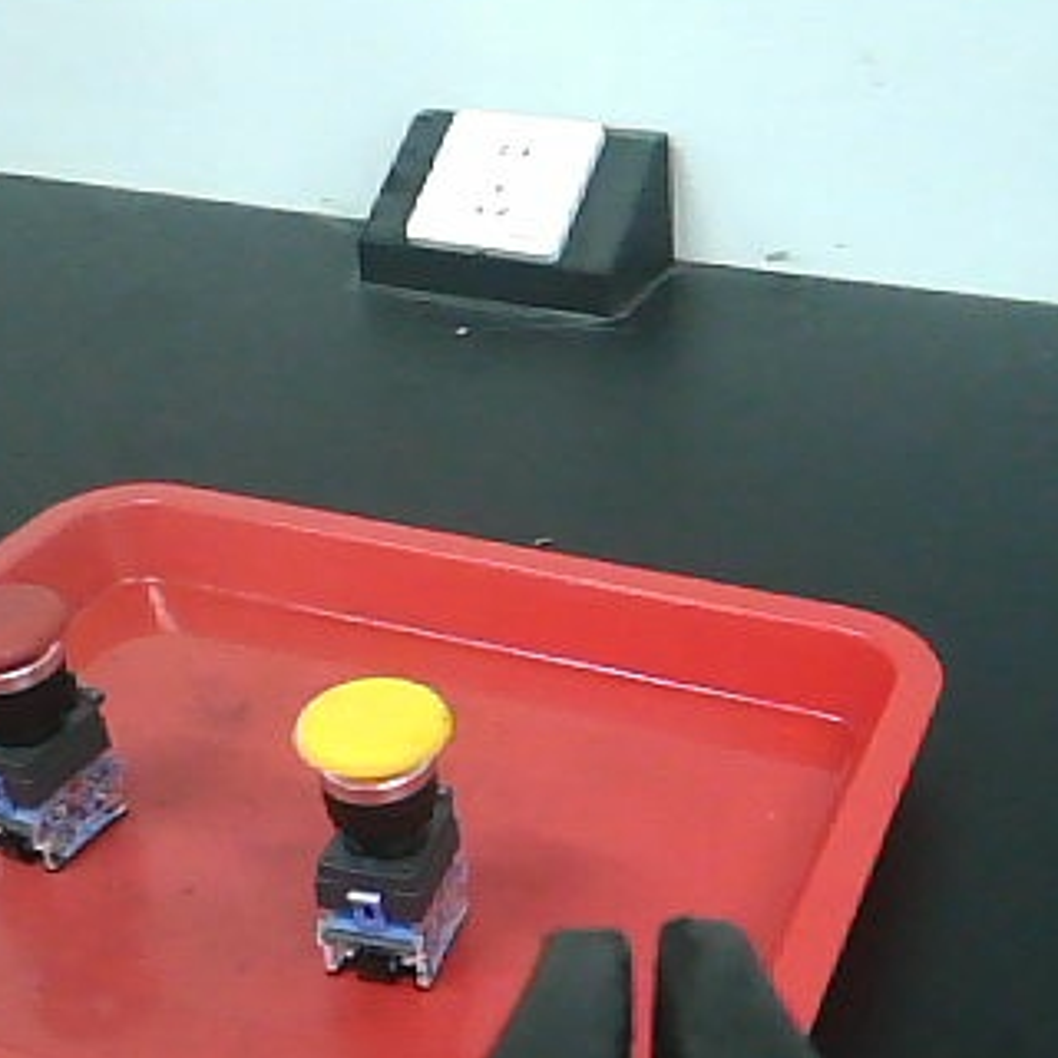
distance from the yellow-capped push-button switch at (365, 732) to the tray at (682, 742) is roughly 14.6 cm
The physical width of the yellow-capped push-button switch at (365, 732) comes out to 3.9 cm.
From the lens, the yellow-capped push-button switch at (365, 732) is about 40.7 cm away.
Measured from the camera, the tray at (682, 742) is 52.7 cm away.
